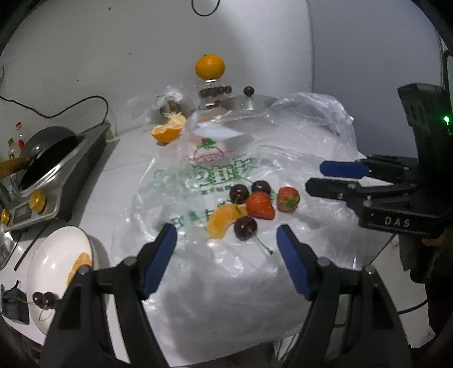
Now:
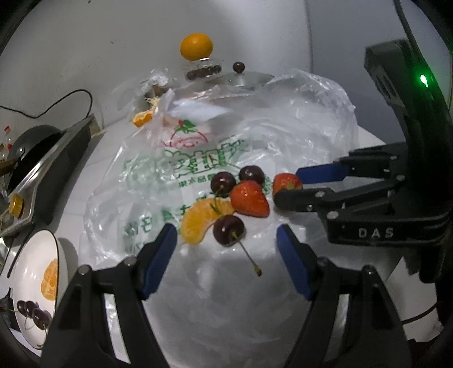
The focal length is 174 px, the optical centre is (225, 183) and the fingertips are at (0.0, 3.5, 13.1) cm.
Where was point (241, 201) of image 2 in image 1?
[255, 206]
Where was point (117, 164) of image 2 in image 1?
[151, 172]
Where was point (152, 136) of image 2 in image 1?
[180, 151]
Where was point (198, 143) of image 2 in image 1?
[217, 158]
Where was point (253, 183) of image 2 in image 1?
[264, 193]
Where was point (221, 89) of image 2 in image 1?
[235, 113]
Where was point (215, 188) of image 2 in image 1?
[234, 197]
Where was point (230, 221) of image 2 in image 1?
[247, 221]
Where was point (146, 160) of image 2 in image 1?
[175, 170]
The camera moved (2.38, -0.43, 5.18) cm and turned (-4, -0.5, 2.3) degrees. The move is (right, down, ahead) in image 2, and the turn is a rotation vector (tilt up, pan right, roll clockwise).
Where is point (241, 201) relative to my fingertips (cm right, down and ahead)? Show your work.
Match in image 1: (255, 206)
Lens distortion: small
Without the rotation = (255, 206) rotated by (4, 0.5, -2.3) degrees = (257, 193)
Shift in x = 257 − 241 = 16 px
Pixels from centre = 257 − 225 = 32 px
Depth = (focal length × move right − pixels from centre × move ahead) ÷ shift = (174 × 2.38 − 32 × 5.18) ÷ 16 = (414.12 − 165.76) ÷ 16 = 248.36 ÷ 16 = 15.5 cm
Right of the camera = (x − centre x) × depth ÷ focal length = (241 − 225) × 15.5 ÷ 174 = 1.4 cm
Down from the camera = (y − centre y) × depth ÷ focal length = (201 − 183) × 15.5 ÷ 174 = 1.6 cm
From the fingertips = (right, down, depth) − fingertips = (1.4, 1.6, 15.5) − (0.0, 3.5, 13.1) = (1.4, -1.9, 2.4) cm
Between the fingers? no
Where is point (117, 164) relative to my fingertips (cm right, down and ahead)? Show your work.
Match in image 1: (151, 172)
Lens distortion: too large to triangulate
Depth by eye ≈ 18.3 cm
Right of the camera ≈ -13.2 cm
Down from the camera ≈ -2.3 cm
From the fingertips = (right, down, depth) − fingertips = (-13.2, -2.3, 18.3) − (0.0, 3.5, 13.1) = (-13.2, -5.8, 5.2) cm
Between the fingers? no
